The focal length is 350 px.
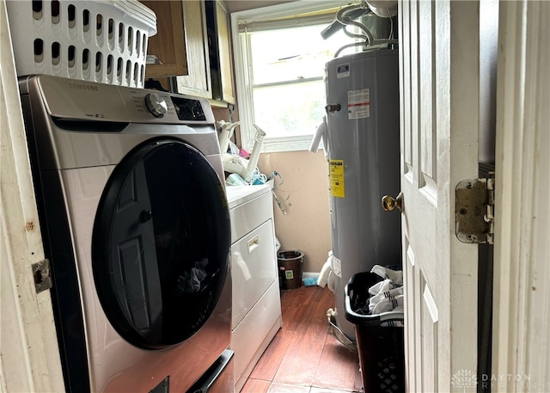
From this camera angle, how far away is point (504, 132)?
41 centimetres

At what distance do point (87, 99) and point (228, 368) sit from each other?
3.24 feet

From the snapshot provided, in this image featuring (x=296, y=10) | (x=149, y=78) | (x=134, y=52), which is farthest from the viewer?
(x=296, y=10)

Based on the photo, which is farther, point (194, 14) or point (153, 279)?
point (194, 14)

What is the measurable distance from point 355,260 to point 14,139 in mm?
1507

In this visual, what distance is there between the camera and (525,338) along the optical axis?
42cm

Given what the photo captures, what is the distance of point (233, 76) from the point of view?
266cm

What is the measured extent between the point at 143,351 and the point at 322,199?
1967 mm

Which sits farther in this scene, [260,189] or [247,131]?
[247,131]

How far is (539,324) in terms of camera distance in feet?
1.34

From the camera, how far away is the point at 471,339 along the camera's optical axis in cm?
48

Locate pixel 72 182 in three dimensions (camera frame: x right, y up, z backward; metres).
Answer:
(-0.41, 0.03, -0.70)

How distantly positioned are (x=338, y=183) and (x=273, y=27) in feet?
4.95

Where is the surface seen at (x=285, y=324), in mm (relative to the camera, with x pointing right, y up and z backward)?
(67, -795, -2145)

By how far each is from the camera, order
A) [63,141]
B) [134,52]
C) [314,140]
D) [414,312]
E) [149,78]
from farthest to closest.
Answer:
[314,140] > [149,78] > [134,52] > [414,312] > [63,141]

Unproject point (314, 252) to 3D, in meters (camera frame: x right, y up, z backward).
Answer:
(0.32, -0.44, -2.75)

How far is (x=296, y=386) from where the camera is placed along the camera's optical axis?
1.58 m

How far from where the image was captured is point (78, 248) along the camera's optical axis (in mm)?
707

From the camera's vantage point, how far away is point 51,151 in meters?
0.67

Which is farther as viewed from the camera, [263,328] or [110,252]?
[263,328]

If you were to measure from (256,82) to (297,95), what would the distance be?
34cm

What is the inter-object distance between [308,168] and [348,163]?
980 millimetres

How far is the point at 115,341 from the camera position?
788 millimetres
